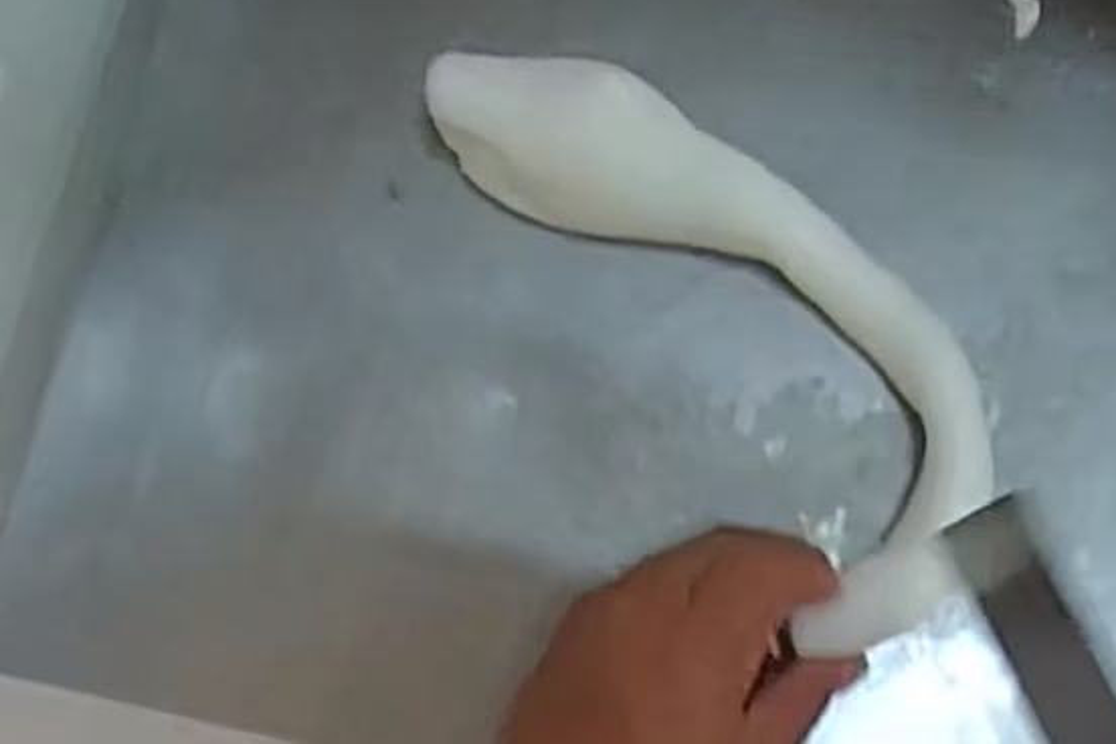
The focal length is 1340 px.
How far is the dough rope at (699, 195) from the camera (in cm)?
48.0
